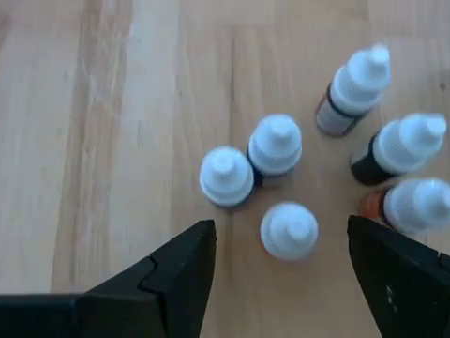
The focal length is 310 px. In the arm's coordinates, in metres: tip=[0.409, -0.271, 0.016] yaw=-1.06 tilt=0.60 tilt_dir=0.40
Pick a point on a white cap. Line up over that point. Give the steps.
White cap: at (290, 224)
Going straight down, the gripper lands at: (279, 225)
Gap right in the picture ≈ -0.002 m
Gap up in the picture ≈ -0.002 m
Picture right, in the arm's axes = (cos(yaw), sin(yaw)) = (cos(-1.06), sin(-1.06)) = (0.489, -0.872)
Picture up, in the arm's axes = (-sin(yaw), cos(yaw)) = (0.872, 0.489)
Move = gap right × picture right + gap up × picture up = -0.002 × (0.489, -0.872) + (-0.002) × (0.872, 0.489) = (-0.003, 0.001) m
New position = tip + move = (0.409, -0.271) + (-0.003, 0.001) = (0.406, -0.270) m
Length of the move = √((-0.003)² + 0.001²) = 0.003 m
Lined up already (within 0.02 m)? 0.003 < 0.02, so yes
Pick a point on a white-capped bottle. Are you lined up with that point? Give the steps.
White-capped bottle: at (275, 140)
Going straight down, the gripper lands at: (279, 225)
Gap right in the picture ≈ -0.006 m
Gap up in the picture ≈ 0.023 m
Picture right, in the arm's axes = (cos(yaw), sin(yaw)) = (cos(-1.06), sin(-1.06)) = (0.489, -0.872)
Picture up, in the arm's axes = (-sin(yaw), cos(yaw)) = (0.872, 0.489)
Move = gap right × picture right + gap up × picture up = -0.006 × (0.489, -0.872) + 0.023 × (0.872, 0.489) = (0.017, 0.016) m
New position = tip + move = (0.409, -0.271) + (0.017, 0.016) = (0.426, -0.255) m
Length of the move = √(0.017² + 0.016²) = 0.023 m
Lined up (within 0.02 m)? 0.023 ≥ 0.02, so no
